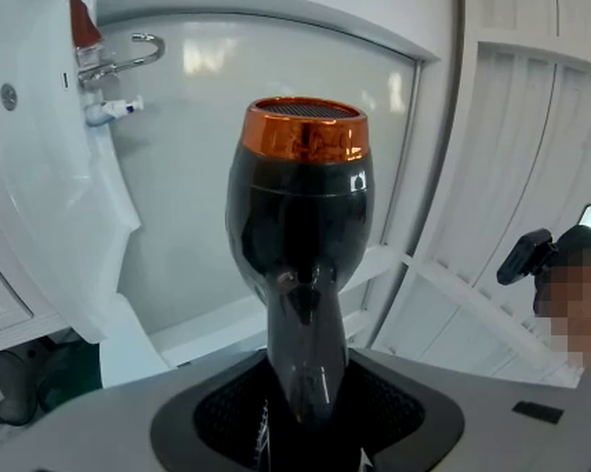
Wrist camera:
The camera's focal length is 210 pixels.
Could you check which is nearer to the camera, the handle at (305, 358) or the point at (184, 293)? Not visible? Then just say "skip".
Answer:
The handle at (305, 358).
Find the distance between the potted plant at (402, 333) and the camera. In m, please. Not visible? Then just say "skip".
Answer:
skip
